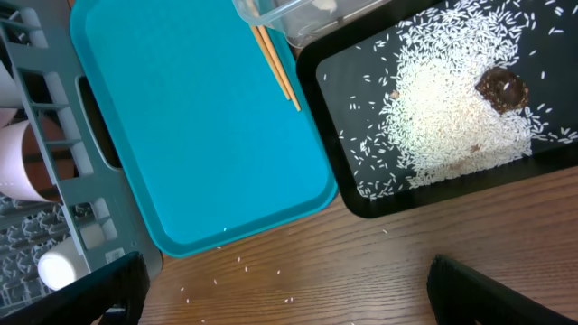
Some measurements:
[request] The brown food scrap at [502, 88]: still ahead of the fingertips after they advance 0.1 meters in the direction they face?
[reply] yep
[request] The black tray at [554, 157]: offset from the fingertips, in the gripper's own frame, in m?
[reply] right 0.236, then down 0.032, then forward 0.164
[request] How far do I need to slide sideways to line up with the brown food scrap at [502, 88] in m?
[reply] right 0.189
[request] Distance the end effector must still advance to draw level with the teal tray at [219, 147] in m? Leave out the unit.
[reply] 0.289
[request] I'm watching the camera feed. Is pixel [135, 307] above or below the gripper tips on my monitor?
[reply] below
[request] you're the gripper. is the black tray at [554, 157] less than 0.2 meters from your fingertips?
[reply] nope
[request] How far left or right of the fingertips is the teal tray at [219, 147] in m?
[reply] left 0.090
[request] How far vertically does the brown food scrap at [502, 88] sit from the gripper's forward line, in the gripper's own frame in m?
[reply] up 0.023
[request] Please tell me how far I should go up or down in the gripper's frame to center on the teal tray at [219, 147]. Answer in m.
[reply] down 0.074
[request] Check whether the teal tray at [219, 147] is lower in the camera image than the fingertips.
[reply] nope
